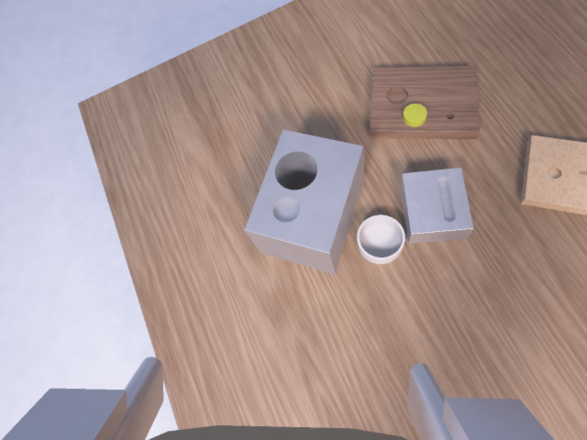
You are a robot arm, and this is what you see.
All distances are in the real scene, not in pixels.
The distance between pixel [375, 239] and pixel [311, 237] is 10.0 centimetres.
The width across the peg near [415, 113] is 2.6 centimetres.
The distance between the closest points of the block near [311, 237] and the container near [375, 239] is 1.2 centimetres.
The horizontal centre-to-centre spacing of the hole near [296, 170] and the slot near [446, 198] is 15.3 centimetres.
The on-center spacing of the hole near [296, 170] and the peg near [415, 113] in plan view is 16.0 centimetres.
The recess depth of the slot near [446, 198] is 0.7 centimetres.
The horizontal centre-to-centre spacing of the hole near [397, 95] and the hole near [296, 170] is 16.9 centimetres.
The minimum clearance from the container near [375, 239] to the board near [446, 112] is 10.8 centimetres.
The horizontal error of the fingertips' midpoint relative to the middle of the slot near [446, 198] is 21.9 centimetres.
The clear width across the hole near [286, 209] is 2.7 centimetres.
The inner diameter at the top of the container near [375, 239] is 4.5 centimetres.
